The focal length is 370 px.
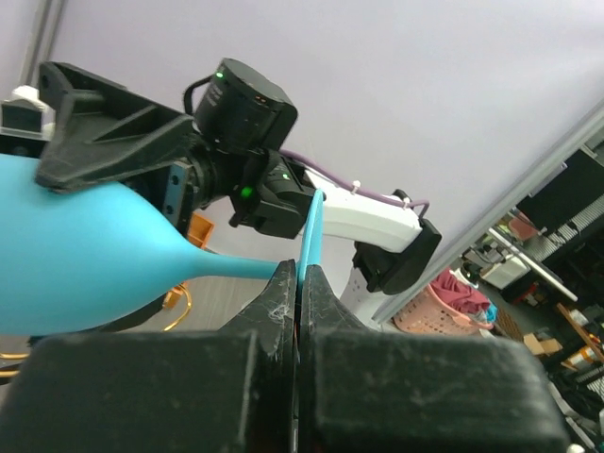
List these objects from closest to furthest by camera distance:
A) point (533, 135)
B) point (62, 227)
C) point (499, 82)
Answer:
point (62, 227) → point (499, 82) → point (533, 135)

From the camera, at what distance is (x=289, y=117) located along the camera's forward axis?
0.30m

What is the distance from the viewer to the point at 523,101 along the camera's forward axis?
765 millimetres

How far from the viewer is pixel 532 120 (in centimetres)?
78.6

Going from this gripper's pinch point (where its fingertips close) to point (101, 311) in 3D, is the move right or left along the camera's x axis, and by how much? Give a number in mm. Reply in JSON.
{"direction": "left", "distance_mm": 85}

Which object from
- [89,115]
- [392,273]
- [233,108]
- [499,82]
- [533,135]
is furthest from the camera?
[533,135]

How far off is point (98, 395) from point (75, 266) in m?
0.14

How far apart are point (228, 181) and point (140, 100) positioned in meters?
0.12

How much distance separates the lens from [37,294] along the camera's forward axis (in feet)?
0.47

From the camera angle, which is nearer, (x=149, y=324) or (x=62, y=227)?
(x=62, y=227)

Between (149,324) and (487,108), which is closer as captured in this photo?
(149,324)

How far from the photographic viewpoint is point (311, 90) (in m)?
0.76

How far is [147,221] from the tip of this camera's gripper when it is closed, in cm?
7.2

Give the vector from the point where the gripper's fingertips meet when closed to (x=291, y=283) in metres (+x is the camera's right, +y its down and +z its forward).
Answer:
(-0.001, 0.001, -0.033)

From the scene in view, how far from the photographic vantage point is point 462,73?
737 mm

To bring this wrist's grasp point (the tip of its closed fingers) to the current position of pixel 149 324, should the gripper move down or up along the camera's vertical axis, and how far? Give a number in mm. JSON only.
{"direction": "down", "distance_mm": 154}

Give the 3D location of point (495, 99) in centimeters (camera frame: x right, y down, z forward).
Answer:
(40.5, -26.9, 76.3)

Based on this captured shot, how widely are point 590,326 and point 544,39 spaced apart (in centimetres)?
276.1

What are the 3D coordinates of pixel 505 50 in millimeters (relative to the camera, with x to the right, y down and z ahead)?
(398, -348, 714)

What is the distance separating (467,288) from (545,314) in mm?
4060

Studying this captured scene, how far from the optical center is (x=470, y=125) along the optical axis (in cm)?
79.4

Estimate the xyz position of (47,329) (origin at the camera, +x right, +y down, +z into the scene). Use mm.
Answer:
(-109, 43, 156)

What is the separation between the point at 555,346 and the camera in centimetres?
314.2

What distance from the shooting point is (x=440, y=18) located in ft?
2.25

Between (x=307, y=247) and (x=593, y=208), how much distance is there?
1.08 m

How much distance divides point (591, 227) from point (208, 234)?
4576 mm

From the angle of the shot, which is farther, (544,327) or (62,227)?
(544,327)
